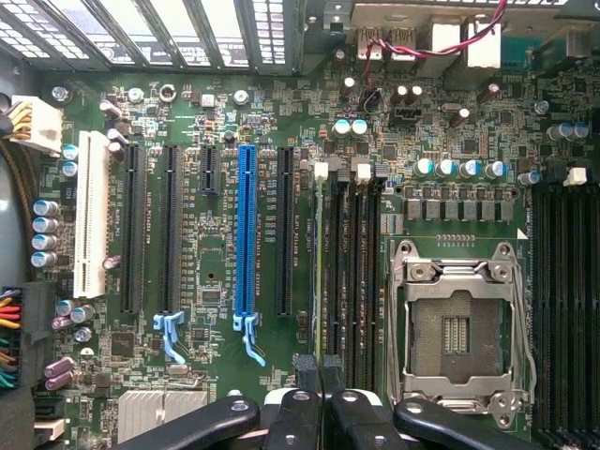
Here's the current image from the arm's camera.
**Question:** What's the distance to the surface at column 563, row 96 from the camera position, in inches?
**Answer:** Around 8.4 inches.

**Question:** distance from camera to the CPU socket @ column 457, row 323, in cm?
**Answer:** Around 20.6 centimetres.

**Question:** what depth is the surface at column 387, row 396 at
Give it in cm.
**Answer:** Around 20.3 centimetres.

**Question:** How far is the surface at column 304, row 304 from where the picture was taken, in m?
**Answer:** Around 0.206 metres.

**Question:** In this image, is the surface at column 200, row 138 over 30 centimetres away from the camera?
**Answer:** No.

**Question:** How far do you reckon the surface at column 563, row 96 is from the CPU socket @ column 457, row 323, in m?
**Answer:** Around 0.148 metres.

